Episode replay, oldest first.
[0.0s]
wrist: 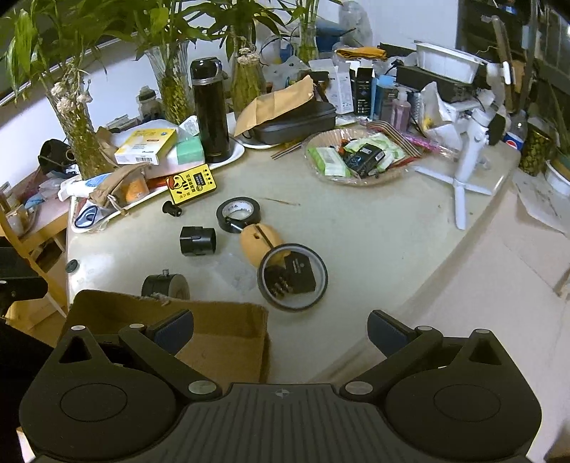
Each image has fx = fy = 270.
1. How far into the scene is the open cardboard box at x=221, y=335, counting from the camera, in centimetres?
28.9 cm
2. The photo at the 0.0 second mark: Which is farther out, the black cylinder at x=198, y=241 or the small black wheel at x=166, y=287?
the black cylinder
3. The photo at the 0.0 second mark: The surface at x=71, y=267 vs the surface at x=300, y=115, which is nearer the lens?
the surface at x=71, y=267
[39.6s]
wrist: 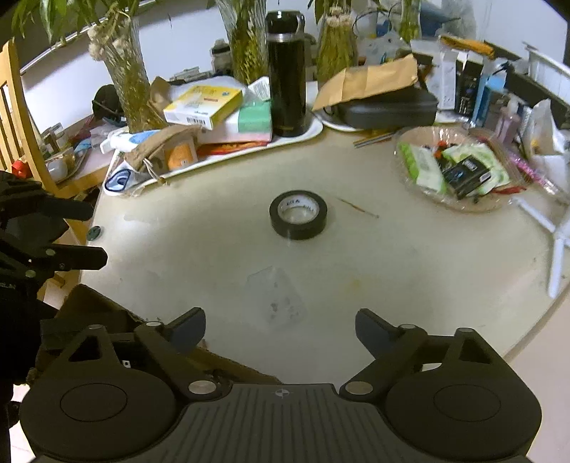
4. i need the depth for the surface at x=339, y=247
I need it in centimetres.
31.4 cm
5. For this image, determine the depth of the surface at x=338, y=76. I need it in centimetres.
41.6 cm
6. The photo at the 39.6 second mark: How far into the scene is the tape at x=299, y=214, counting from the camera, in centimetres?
34.9 cm
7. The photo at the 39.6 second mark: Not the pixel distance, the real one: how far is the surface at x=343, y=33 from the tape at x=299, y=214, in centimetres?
47.0 cm
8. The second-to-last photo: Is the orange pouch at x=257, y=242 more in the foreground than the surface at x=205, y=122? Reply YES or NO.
YES
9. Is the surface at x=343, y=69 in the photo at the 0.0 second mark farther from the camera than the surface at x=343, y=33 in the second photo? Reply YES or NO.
YES
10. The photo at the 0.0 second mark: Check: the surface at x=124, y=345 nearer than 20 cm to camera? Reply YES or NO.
YES
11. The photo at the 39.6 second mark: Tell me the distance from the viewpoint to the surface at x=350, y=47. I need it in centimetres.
48.2 cm
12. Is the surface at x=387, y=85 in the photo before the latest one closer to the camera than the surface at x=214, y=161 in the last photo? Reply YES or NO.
NO
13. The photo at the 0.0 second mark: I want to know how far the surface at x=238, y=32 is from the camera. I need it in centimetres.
53.4 cm
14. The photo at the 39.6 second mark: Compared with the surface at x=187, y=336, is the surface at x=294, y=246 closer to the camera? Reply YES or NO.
NO
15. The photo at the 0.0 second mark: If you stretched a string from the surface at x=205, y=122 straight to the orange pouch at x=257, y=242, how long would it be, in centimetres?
33.0 cm
